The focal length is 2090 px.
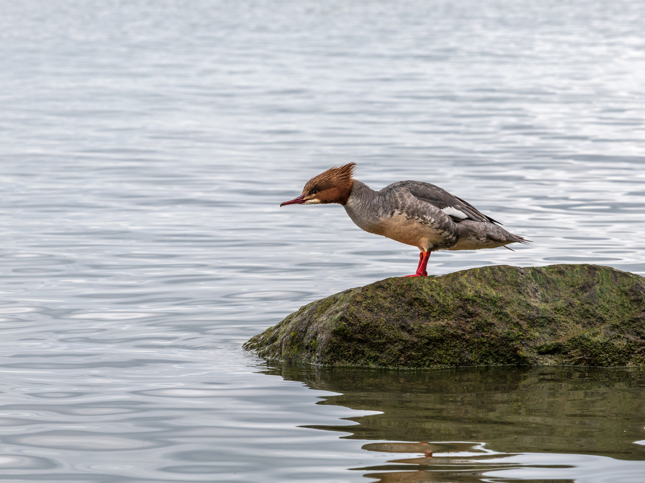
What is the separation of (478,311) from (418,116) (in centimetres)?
3584

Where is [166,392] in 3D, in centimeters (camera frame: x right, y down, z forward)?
(-106, 103, 1429)

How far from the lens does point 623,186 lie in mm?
32922

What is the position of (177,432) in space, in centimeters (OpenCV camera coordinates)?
(-87, 115, 1256)

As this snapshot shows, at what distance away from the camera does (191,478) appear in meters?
11.1

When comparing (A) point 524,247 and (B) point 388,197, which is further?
(A) point 524,247

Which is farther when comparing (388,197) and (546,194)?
(546,194)

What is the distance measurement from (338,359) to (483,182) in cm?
1915

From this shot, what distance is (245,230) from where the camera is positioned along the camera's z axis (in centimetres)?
2744

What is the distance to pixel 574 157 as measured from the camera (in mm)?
39017

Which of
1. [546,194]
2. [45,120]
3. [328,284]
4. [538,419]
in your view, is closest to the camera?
[538,419]

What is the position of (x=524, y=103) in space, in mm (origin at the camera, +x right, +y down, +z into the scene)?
(5385, -3688, 55571)

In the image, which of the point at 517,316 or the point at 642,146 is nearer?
the point at 517,316

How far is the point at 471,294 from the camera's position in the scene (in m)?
14.9

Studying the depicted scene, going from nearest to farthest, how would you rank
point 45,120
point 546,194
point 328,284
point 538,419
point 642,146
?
point 538,419 < point 328,284 < point 546,194 < point 642,146 < point 45,120

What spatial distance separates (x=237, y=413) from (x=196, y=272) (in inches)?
377

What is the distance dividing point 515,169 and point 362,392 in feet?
75.6

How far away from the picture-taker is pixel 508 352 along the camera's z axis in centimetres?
1517

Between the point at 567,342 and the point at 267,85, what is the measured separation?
47.9 m

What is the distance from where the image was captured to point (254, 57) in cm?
7781

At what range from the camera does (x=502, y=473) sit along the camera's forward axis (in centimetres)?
1092

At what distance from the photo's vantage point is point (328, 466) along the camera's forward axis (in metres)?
11.3

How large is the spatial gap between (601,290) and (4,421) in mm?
4672
